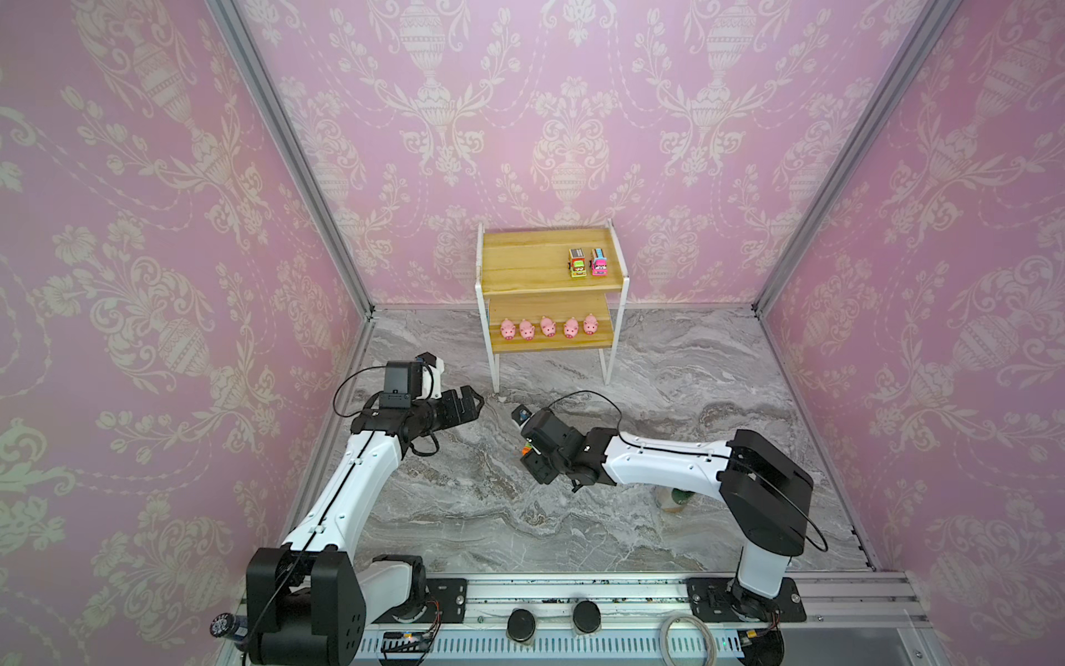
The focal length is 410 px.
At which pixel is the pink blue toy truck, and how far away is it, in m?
(598, 265), 0.810 m
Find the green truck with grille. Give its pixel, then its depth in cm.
(577, 263), 81.0 cm
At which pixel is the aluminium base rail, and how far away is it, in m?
(405, 601), 0.641 m
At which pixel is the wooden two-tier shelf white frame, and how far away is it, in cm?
(547, 287), 81.2 cm
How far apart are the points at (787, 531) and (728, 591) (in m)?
0.387
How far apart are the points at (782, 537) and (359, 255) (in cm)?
113.1
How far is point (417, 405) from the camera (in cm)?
69.7
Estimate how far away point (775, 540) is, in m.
0.478
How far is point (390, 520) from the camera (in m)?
0.851
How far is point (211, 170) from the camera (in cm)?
69.6
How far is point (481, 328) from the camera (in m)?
0.860
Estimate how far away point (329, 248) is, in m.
1.064
